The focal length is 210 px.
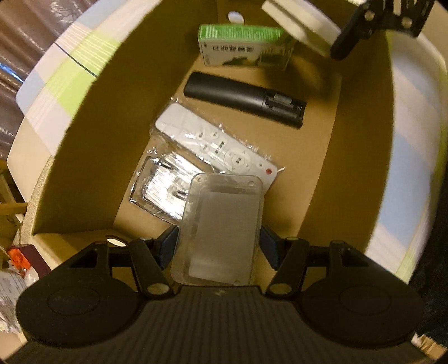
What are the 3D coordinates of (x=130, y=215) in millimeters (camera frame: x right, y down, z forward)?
(-106, 45, 233)

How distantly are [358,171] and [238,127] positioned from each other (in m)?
0.15

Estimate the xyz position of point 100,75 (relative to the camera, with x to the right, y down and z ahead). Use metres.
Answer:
(-0.088, -0.076, 0.122)

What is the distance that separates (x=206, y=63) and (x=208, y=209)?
0.20m

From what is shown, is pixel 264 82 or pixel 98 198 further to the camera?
pixel 264 82

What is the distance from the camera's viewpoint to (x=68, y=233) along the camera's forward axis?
0.474 feet

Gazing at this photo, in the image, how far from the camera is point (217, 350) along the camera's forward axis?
3.5 centimetres

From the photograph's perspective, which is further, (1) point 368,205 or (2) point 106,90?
(2) point 106,90

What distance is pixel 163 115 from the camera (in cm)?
22.7

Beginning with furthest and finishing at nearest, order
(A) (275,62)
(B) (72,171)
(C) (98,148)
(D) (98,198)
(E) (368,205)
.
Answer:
1. (A) (275,62)
2. (D) (98,198)
3. (C) (98,148)
4. (B) (72,171)
5. (E) (368,205)

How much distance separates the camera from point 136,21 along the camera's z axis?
279 mm

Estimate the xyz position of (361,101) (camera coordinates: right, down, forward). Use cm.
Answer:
(14.7, -8.0, 16.8)

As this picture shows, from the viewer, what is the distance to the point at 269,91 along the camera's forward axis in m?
0.24

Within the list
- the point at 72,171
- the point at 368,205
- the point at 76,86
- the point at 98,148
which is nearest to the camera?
the point at 368,205

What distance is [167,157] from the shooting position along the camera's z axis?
23.1 centimetres

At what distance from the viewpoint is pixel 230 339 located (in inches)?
1.54

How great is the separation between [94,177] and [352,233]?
0.21 metres

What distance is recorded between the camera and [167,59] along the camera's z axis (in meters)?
0.19

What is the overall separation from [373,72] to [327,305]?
0.713 feet

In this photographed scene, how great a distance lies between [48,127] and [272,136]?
353mm

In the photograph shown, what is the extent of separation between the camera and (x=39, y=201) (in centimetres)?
10.9

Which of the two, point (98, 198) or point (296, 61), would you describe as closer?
point (98, 198)

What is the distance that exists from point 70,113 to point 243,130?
0.27 meters
